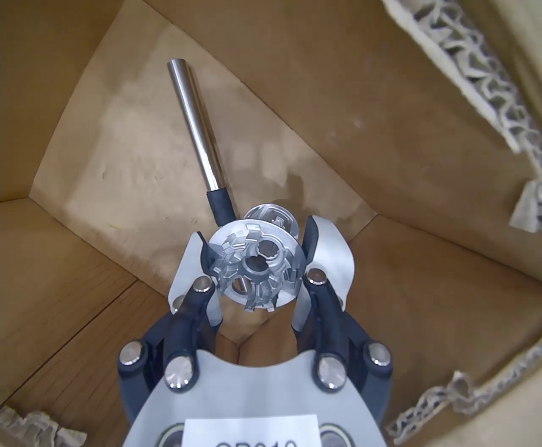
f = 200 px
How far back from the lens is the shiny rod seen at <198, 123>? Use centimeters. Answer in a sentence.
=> From the lens, the shiny rod seen at <198, 123> is about 16.8 cm away.
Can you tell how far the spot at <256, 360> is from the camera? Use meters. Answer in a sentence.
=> The spot at <256, 360> appears at a camera distance of 0.207 m.
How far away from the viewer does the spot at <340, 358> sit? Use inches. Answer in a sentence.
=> The range from the camera to the spot at <340, 358> is 2.5 in.
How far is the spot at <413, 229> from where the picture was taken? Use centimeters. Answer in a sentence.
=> The spot at <413, 229> has a depth from the camera of 15.4 cm.
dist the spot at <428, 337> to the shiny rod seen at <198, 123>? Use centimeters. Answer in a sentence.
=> The estimated distance from the shiny rod seen at <198, 123> to the spot at <428, 337> is 20.9 cm.
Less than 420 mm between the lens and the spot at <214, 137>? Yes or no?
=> Yes.
